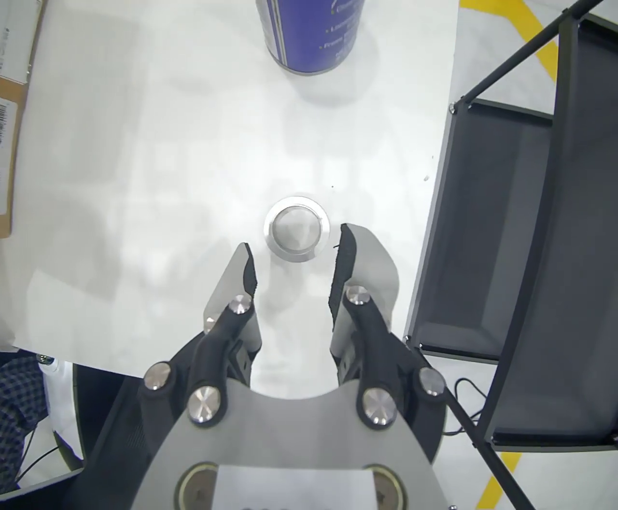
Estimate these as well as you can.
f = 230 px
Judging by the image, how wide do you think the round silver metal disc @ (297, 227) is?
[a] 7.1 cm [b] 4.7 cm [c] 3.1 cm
b
